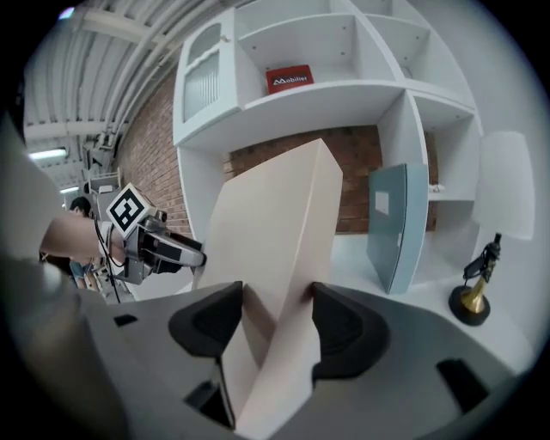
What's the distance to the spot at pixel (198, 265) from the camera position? Approx. 17.7 cm.
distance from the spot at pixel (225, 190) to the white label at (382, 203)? Approx. 40.1 cm.
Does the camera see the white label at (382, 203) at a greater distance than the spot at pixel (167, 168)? Nope.
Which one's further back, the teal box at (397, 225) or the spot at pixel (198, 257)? The teal box at (397, 225).
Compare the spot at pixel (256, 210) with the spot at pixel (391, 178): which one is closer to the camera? The spot at pixel (256, 210).
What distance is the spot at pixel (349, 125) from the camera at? Approx. 38.9 cm.
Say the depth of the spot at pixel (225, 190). Approx. 18.6 cm.
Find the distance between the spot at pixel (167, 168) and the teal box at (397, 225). Approx. 146.3 cm.
